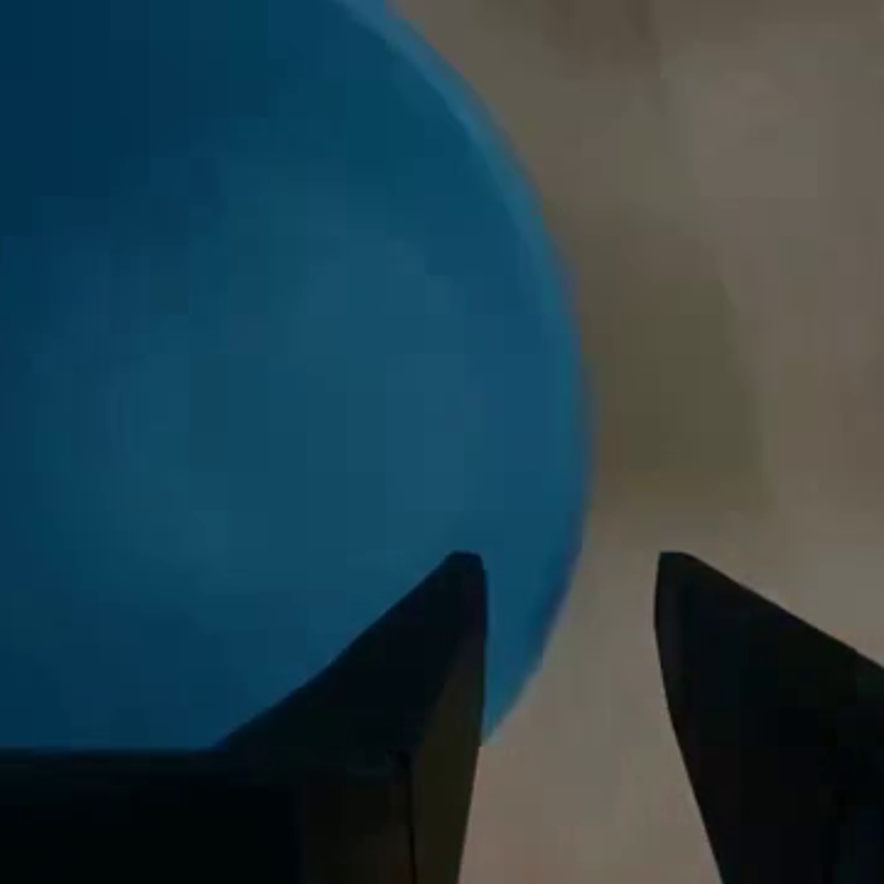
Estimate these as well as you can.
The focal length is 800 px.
Prompt: The blue bowl seen at (168, 347) - right of the hand or not? True or false?
Response: False

Prompt: Along the gripper's pointing direction, would the blue bowl seen at (168, 347) lie beyond a 2 in advance? True or false?
Response: True

Prompt: Up or down relative to the camera picture to get the arm pointing at the blue bowl seen at (168, 347)? Use a full sentence.
Response: In my own camera frame, to point at the blue bowl seen at (168, 347) I have to go up.

